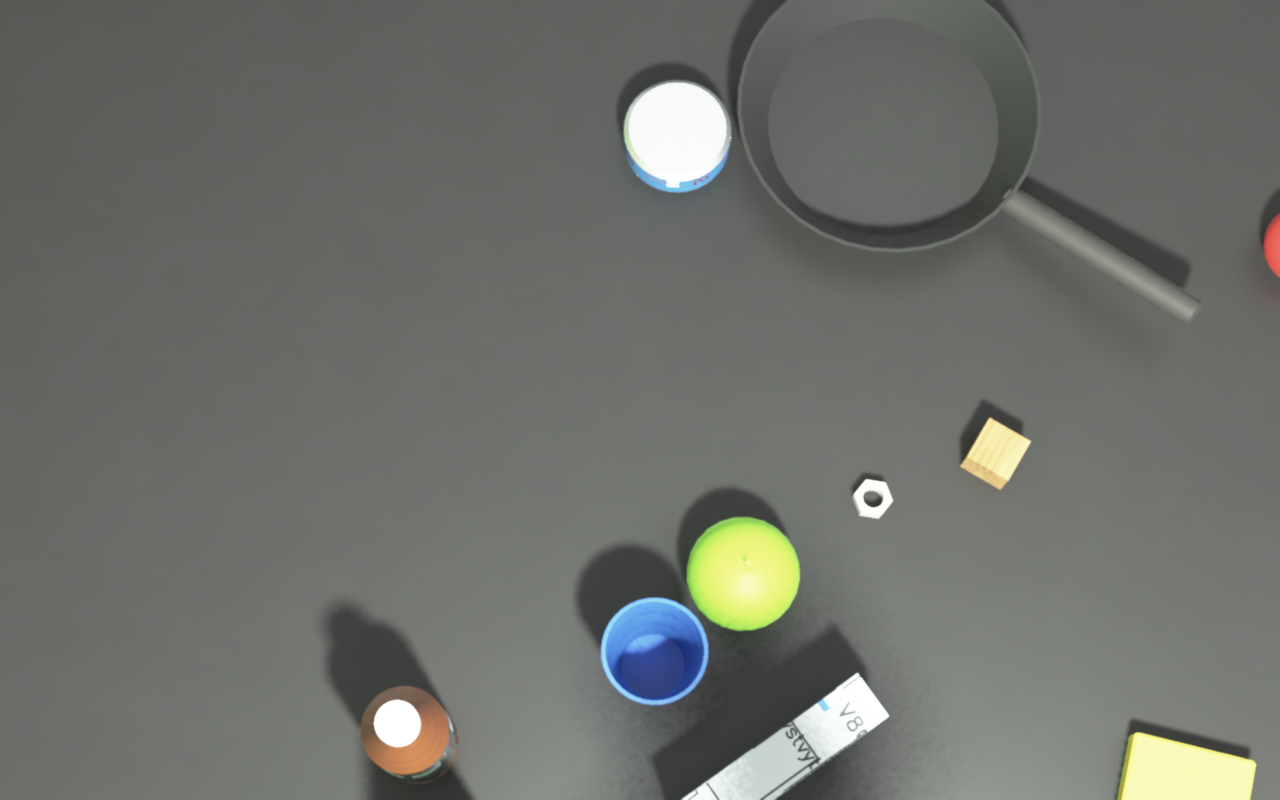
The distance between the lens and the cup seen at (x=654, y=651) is 5.4ft.
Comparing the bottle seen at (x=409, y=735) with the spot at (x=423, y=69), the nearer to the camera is the bottle seen at (x=409, y=735).
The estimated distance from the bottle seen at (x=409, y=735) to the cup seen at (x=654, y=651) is 0.8ft.
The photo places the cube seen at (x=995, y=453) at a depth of 5.4ft.
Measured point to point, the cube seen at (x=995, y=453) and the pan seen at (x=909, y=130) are 0.9ft apart.
